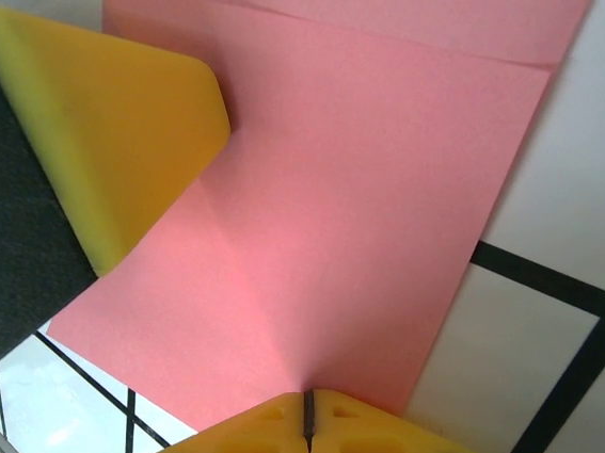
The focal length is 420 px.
To line up with the white tile @ column 508, row 340, the gripper must shift right.
In the pointing direction, the distance still to close between the jaws and the pink sheet @ column 306, row 267 is 0.3 inches.
For the TCP to aim directly at the pink sheet @ column 306, row 267, the required in-plane correction is 0.0 inches left and 1.3 inches up.
In the wrist camera image, the vertical offset of the white tile @ column 508, row 340 from the gripper's pointing line is 1.2 inches up.
